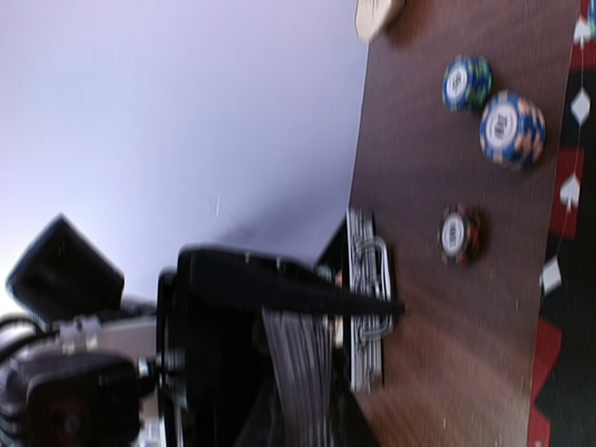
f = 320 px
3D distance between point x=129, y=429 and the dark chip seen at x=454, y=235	21.1 centimetres
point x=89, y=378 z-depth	7.4 centimetres
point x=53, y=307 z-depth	12.9 centimetres
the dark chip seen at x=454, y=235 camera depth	19.9 centimetres
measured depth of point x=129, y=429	8.4 centimetres
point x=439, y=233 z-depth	21.8 centimetres
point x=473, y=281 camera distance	18.6 centimetres
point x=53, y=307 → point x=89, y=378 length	8.8 centimetres
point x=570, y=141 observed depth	11.2 centimetres
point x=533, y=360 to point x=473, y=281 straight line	7.2 centimetres
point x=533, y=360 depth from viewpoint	12.2 centimetres
